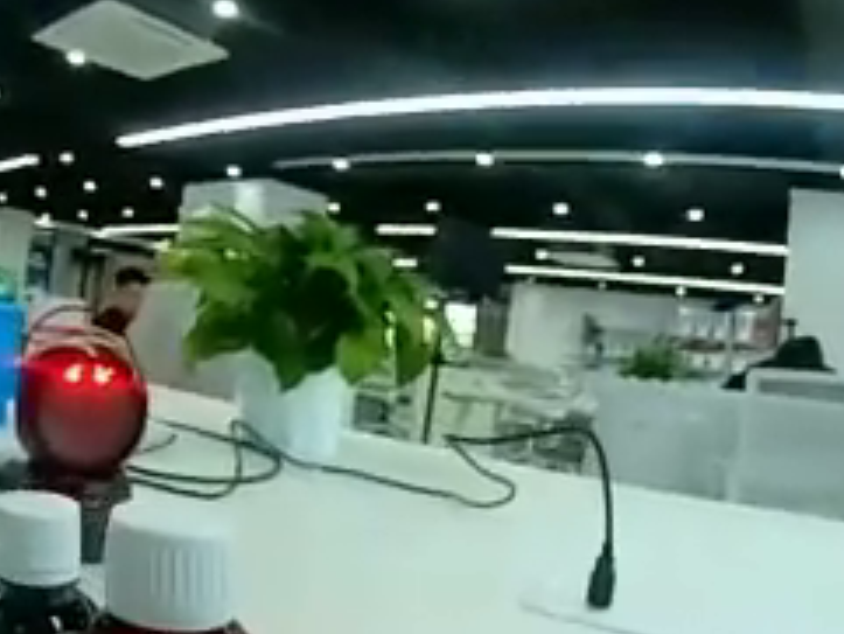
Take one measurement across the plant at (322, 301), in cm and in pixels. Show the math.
True span ≈ 27.5 cm
Opposite edges: (199, 297), (423, 305)
Apparent span = √((423 − 199)² + (305 − 297)²) = 224 px
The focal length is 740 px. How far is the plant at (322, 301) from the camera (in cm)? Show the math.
Distance from the camera = focal length × true span ÷ apparent span = 740 × 27.5 ÷ 224 = 90.8 cm
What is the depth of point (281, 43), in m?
3.99
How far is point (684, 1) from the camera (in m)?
3.18
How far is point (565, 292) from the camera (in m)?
5.18
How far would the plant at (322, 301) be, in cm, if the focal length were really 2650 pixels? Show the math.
Distance from the camera = focal length × true span ÷ apparent span = 2650 × 27.5 ÷ 224 = 325.3 cm
